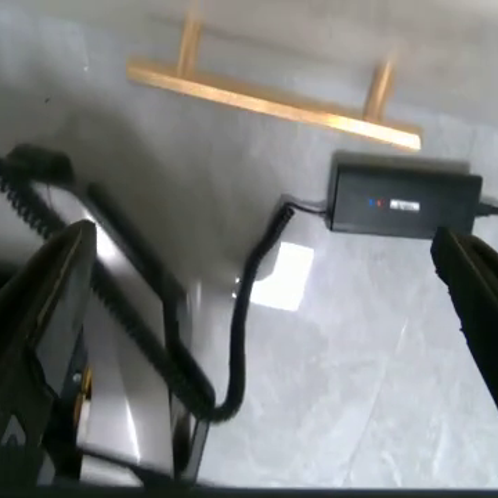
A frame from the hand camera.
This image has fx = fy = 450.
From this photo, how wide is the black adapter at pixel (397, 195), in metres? Around 0.119 metres
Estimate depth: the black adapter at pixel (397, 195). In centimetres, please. Around 67.6 centimetres
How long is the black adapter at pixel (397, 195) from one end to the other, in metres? Around 0.221 metres
